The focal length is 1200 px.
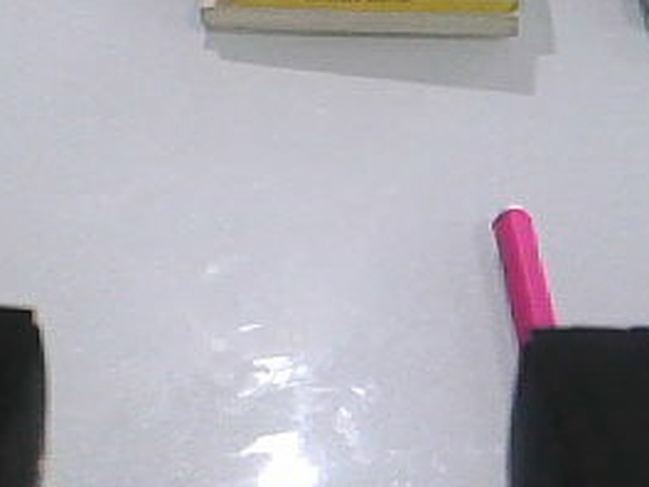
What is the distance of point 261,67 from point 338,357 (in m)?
0.17

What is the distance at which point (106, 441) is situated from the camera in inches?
17.33

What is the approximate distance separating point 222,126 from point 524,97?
139 mm

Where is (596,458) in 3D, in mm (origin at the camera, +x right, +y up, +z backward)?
(20, -16, -94)

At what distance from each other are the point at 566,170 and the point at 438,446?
0.15 meters

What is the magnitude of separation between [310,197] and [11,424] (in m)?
0.41

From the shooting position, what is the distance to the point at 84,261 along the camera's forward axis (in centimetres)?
49.4

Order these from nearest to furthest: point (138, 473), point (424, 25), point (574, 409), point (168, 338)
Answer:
1. point (574, 409)
2. point (138, 473)
3. point (168, 338)
4. point (424, 25)

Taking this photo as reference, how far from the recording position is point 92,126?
0.55 meters

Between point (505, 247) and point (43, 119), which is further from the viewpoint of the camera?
point (43, 119)

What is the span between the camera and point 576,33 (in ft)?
1.90

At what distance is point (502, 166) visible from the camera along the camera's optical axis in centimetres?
52.3

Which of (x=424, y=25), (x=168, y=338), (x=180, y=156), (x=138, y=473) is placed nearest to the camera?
(x=138, y=473)

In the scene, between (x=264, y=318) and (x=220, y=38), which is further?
(x=220, y=38)

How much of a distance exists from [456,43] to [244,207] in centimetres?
14.3

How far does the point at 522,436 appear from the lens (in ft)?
0.36

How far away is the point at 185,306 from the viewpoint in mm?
479

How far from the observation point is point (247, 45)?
579mm

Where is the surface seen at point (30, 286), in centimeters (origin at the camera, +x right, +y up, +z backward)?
(-11.8, -1.7, -48.6)

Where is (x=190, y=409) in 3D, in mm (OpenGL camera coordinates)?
(-49, -60, -448)

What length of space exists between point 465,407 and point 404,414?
2.3 centimetres

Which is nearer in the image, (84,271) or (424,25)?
(84,271)

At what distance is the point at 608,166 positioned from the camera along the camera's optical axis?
1.712 feet
